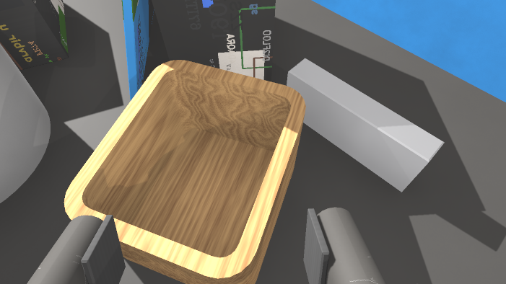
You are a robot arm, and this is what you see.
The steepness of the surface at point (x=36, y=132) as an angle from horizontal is 85°.
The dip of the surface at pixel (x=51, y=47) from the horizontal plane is 90°.
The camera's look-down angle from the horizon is 57°.
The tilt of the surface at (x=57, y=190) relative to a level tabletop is 0°.
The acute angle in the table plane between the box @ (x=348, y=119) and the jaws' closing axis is 47°.
